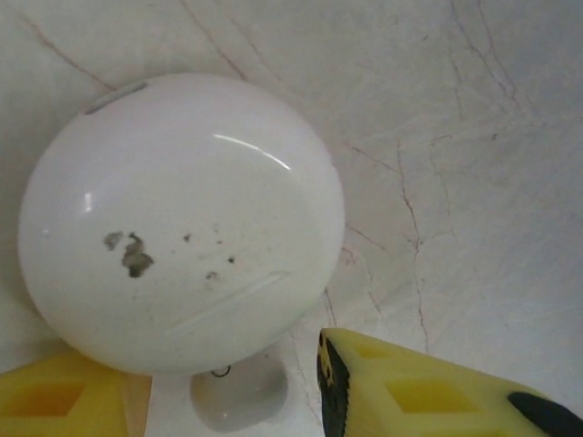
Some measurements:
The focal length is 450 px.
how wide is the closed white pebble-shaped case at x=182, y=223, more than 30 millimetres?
yes
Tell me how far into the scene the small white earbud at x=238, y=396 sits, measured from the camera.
around 108 millimetres
